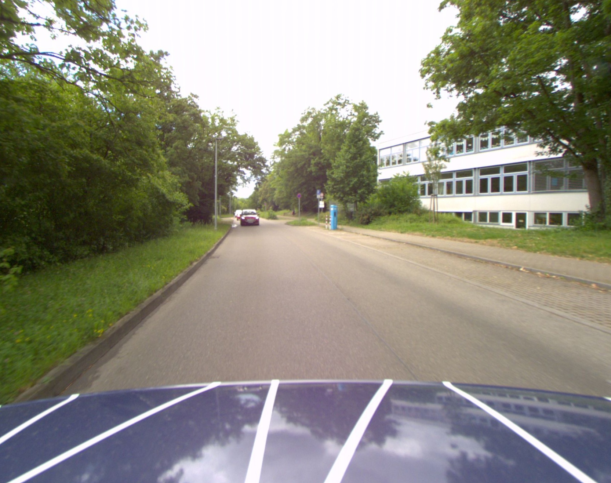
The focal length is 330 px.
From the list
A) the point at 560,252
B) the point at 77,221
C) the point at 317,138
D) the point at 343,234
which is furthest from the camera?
the point at 317,138

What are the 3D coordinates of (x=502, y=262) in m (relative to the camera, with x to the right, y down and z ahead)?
(5.30, 0.54, 9.71)

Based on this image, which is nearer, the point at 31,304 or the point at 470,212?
the point at 31,304

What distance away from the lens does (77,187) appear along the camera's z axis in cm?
770

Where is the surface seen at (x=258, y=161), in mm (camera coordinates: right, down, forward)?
(-5224, -8738, 35440)

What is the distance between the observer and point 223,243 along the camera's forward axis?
16848 mm

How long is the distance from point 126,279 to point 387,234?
1543cm

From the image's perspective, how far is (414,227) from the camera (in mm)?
21528

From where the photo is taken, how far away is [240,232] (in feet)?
80.4

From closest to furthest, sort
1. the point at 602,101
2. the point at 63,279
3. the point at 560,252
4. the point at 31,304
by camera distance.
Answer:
the point at 31,304 < the point at 63,279 < the point at 560,252 < the point at 602,101

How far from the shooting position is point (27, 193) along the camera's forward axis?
6.07m

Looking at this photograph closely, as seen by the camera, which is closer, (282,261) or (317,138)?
(282,261)

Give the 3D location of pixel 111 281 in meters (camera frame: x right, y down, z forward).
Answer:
(-3.54, 0.73, 5.85)

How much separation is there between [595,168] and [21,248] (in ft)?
65.1

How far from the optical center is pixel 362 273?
867cm

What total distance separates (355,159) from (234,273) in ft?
69.5

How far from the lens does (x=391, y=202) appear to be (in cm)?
2728

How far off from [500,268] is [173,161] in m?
19.5

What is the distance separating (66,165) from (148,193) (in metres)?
6.95

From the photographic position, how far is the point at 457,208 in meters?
33.3

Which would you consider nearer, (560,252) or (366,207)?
(560,252)

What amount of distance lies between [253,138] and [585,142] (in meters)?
24.4

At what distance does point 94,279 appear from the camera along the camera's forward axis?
6.00m
